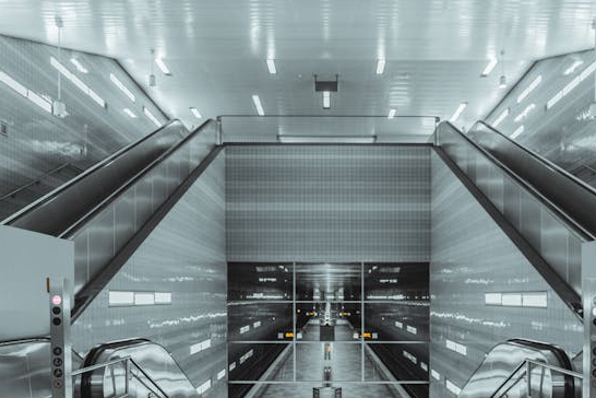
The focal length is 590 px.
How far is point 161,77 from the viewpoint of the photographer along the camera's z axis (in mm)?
17122

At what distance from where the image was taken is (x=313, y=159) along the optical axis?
16.7m

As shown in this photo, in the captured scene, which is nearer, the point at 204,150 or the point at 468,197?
the point at 468,197

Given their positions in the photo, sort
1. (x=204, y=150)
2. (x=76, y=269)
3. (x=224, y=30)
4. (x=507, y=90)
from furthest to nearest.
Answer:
(x=507, y=90)
(x=204, y=150)
(x=224, y=30)
(x=76, y=269)

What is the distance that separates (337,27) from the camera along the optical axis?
10.8 metres

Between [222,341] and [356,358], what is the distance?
14976mm

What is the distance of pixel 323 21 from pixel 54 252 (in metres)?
5.78

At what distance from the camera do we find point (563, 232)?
8708mm

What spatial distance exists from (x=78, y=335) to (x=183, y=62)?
8345mm

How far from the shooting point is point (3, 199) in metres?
11.5

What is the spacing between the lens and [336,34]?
1122 centimetres

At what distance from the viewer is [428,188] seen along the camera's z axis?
54.3ft

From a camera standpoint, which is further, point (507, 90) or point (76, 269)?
point (507, 90)

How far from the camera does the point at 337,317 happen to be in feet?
202

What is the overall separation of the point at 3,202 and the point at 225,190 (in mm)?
6288

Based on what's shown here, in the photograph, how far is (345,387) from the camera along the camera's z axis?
19.4 meters

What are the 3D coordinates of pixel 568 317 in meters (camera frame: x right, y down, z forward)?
(3.75, 1.64, 7.98)

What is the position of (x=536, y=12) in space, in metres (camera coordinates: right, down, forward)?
(3.93, -3.05, 9.75)

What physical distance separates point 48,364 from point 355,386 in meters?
13.6

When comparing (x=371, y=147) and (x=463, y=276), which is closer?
(x=463, y=276)

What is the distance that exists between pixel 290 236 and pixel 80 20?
8.04 metres

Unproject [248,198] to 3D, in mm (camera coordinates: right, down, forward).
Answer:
(-1371, -1, 16705)

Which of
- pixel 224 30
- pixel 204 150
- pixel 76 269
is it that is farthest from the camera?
pixel 204 150
